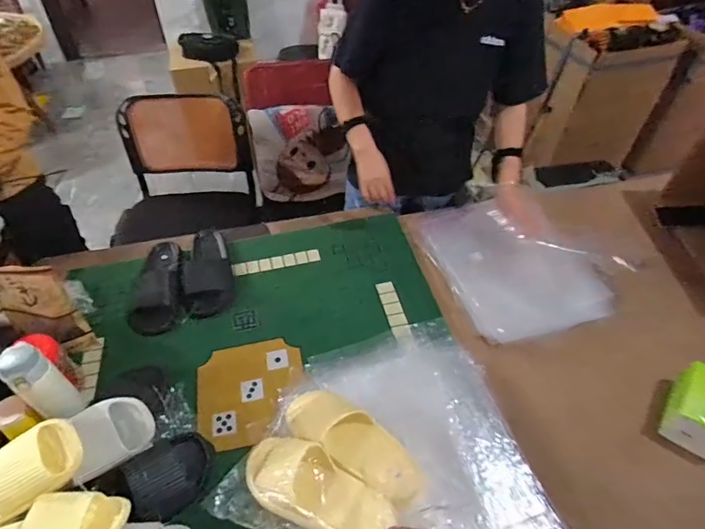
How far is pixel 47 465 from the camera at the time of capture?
2.022 ft

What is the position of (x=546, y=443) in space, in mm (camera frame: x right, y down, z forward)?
(361, 335, 849)

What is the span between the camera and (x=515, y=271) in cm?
101.0

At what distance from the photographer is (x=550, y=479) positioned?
841 millimetres

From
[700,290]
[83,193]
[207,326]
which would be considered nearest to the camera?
[207,326]

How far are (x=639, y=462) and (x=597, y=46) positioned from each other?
1.313m

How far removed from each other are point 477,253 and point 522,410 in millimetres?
357

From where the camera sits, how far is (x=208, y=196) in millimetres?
1570

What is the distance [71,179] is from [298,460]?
2.091m

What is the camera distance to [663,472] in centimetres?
77.1

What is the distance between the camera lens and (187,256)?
3.337 feet

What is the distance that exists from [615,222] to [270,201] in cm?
102.5

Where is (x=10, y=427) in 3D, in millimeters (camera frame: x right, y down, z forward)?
(-568, 271, 701)

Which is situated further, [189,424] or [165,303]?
[165,303]

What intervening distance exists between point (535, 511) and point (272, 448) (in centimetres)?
41.9

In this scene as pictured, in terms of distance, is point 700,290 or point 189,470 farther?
point 700,290

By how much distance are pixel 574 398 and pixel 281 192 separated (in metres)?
1.050

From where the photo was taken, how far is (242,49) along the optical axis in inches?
78.77

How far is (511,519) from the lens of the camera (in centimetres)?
67.2

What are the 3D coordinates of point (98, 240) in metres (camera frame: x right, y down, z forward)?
(-1.100, -0.103, 1.844)

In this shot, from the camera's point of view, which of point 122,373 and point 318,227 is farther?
point 318,227

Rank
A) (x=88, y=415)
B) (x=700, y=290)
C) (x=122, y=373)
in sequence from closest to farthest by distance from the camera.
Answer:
(x=88, y=415)
(x=122, y=373)
(x=700, y=290)

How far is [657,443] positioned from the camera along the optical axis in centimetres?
80.1
